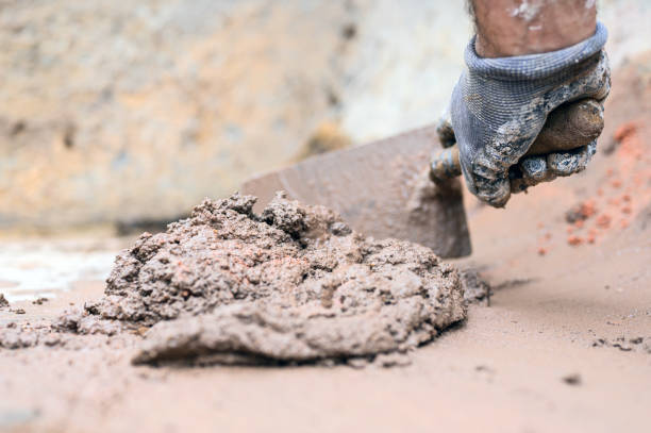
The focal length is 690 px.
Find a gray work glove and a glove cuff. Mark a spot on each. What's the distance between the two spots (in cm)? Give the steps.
Gray work glove: pixel (520, 113), depth: about 42.7 cm
Glove cuff: pixel (535, 60), depth: about 40.5 cm
Difference across the image: about 2.8 cm
Depth difference = 42.7 - 40.5 = 2.2 cm
Distance = sqrt(difference across the image^2 + depth difference^2) = sqrt(2.8^2 + 2.2^2) = 3.6 cm
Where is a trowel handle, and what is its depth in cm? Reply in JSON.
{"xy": [547, 142], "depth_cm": 46.1}
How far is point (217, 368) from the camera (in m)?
0.36
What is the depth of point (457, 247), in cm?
65.3
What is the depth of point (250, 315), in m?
0.38
